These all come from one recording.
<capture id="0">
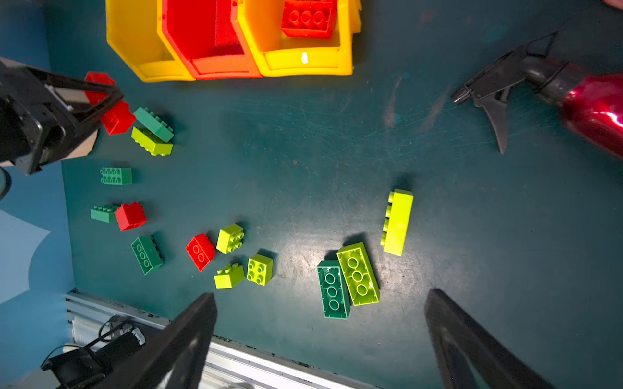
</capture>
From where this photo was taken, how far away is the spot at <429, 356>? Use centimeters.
26.4 centimetres
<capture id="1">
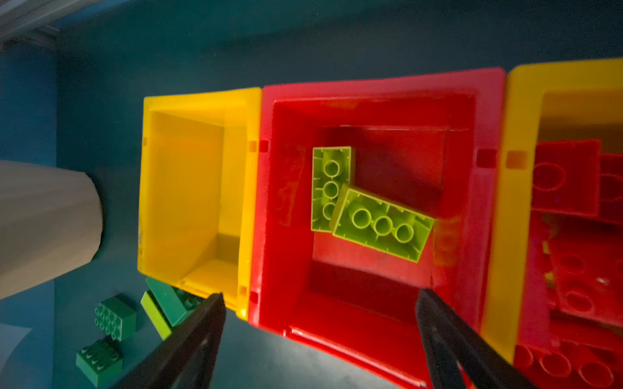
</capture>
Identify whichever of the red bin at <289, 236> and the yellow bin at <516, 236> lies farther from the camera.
The red bin
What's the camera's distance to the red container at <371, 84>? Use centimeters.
11.1 centimetres
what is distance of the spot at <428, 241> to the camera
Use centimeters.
16.0 centimetres
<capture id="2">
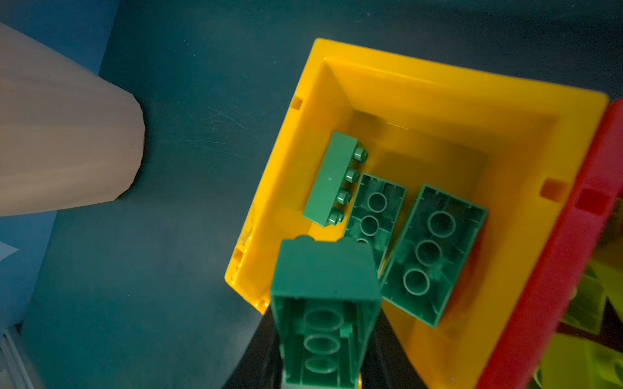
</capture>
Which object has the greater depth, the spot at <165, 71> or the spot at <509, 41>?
The spot at <165, 71>
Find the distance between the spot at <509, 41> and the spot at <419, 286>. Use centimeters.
16.4 centimetres
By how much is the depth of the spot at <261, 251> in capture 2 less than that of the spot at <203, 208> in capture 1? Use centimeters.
9.2 centimetres
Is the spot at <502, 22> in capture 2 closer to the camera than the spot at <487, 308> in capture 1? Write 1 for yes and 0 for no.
0
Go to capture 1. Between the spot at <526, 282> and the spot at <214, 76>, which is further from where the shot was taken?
The spot at <214, 76>
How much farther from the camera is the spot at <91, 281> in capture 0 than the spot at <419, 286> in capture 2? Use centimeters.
41.8 centimetres
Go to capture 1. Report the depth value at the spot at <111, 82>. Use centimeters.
33.8 centimetres
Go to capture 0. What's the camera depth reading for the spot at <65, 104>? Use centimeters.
20.4 centimetres
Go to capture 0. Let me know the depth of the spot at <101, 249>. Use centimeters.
50.8 centimetres
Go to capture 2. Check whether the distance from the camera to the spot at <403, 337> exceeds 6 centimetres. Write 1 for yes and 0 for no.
1
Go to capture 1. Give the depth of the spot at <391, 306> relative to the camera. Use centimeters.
17.2 centimetres
